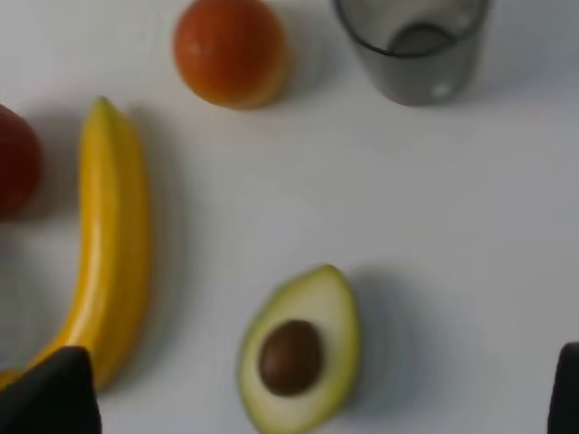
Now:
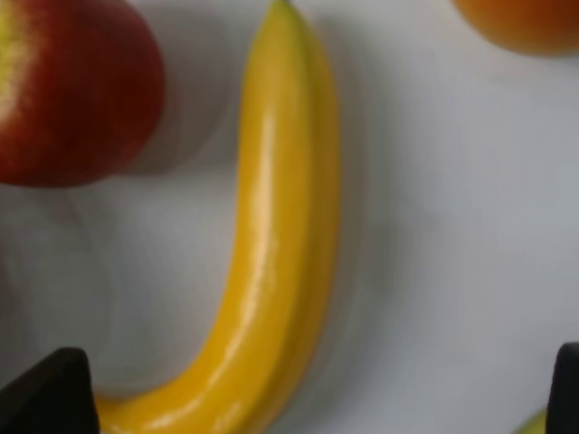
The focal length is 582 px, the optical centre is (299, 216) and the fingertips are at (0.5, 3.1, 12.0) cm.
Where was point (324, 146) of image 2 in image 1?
[127, 173]
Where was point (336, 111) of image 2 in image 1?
[136, 155]
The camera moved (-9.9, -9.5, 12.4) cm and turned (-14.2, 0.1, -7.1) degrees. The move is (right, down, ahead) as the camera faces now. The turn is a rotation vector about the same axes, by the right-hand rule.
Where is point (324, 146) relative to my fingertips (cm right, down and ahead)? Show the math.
Match in image 1: (127, 173)
Lens distortion: small
With the camera's turn undone = (127, 173) rotated by (14.2, -0.1, 7.1) degrees = (133, 0)
Shift in x = 133 - 324 = -191 px
Pixels from centre = 133 - 299 = -166 px
Depth = (focal length * move right - pixels from centre * move ahead) / shift = (582 * (-9.9) - (-166) * 12.4) / (-191) = (-5761.8 - (-2058.4)) / (-191) = -3703.4 / (-191) = 19.4 cm
Right of the camera = (x - centre x) * depth / focal length = (324 - 299) * 19.4 / 582 = 0.8 cm
Down from the camera = (y - centre y) * depth / focal length = (146 - 216) * 19.4 / 582 = -2.3 cm
From the fingertips = (right, down, depth) - fingertips = (0.8, -2.3, 19.4) - (0.5, 3.1, 12.0) = (0.3, -5.4, 7.4) cm
Between the fingers? no
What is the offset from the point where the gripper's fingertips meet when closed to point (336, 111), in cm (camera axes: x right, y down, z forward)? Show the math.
Match in image 1: (136, 155)
Lens distortion: small
With the camera's turn undone = (136, 155) rotated by (14.2, -0.1, 7.1) degrees = (143, -19)
Shift in x = 143 - 336 = -193 px
Pixels from centre = 143 - 299 = -156 px
Depth = (focal length * move right - pixels from centre * move ahead) / shift = (582 * (-9.9) - (-156) * 12.4) / (-193) = (-5761.8 - (-1934.4)) / (-193) = -3827.4 / (-193) = 19.8 cm
Right of the camera = (x - centre x) * depth / focal length = (336 - 299) * 19.8 / 582 = 1.3 cm
Down from the camera = (y - centre y) * depth / focal length = (111 - 216) * 19.8 / 582 = -3.6 cm
From the fingertips = (right, down, depth) - fingertips = (1.3, -3.6, 19.8) - (0.5, 3.1, 12.0) = (0.8, -6.7, 7.8) cm
Between the fingers? no
